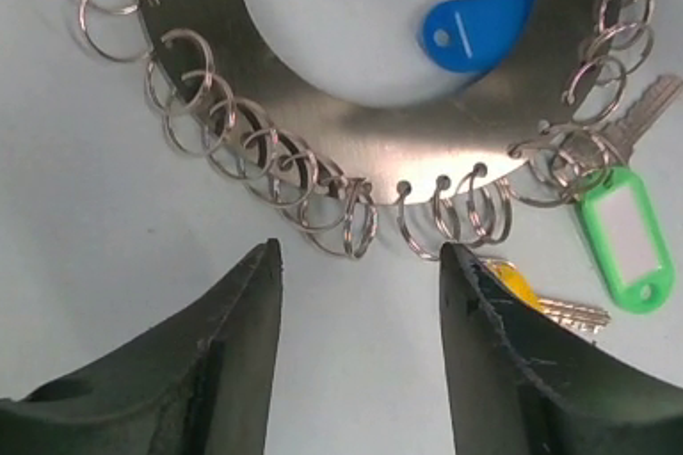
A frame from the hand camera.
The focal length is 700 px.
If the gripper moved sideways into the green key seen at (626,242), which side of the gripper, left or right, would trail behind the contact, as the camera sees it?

left

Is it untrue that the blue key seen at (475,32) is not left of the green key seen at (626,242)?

yes

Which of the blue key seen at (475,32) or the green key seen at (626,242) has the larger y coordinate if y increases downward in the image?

the green key

